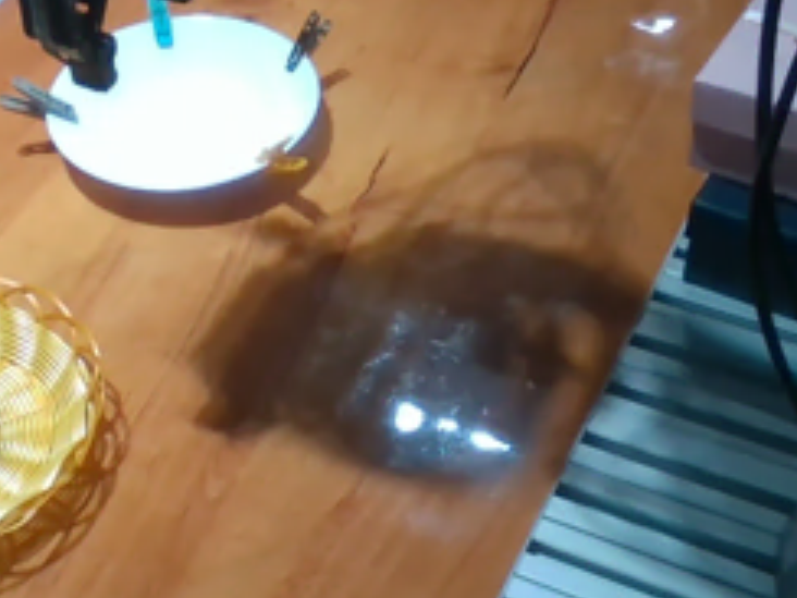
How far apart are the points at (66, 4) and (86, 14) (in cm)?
2.4
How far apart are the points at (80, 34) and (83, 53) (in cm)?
1.2
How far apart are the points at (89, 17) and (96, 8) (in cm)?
0.7
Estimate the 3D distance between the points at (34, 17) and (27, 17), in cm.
0.4
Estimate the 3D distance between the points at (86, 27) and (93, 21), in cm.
0.5
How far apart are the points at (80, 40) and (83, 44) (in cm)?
0.4
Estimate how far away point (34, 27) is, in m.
0.753
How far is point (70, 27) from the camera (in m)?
0.745
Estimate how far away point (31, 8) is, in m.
0.745
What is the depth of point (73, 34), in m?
0.749
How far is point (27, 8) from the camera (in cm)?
74.3
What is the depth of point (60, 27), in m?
0.742
